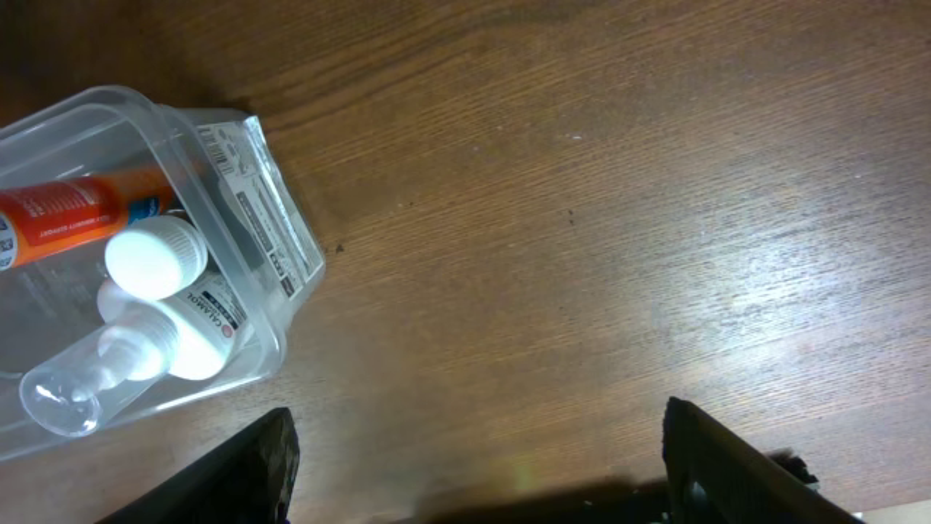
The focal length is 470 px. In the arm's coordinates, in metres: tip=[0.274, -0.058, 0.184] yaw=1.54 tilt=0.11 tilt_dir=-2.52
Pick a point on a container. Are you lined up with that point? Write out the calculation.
Container: pixel (47, 312)
Going straight down, the gripper lands at: (485, 209)
Gap right in the picture ≈ -0.307 m
Gap up in the picture ≈ -0.080 m
Picture right, in the arm's axes = (cos(yaw), sin(yaw)) = (cos(1.54), sin(1.54)) = (0.031, 1.000)
Picture up, in the arm's axes = (-sin(yaw), cos(yaw)) = (-1.000, 0.031)
Move = gap right × picture right + gap up × picture up = -0.307 × (0.031, 1.000) + (-0.080) × (-1.000, 0.031) = (0.070, -0.309) m
New position = tip + move = (0.274, -0.058) + (0.070, -0.309) = (0.344, -0.367) m
Length of the move = √(0.070² + (-0.309)²) = 0.317 m
Lined up (within 0.02 m)? 0.317 ≥ 0.02, so no
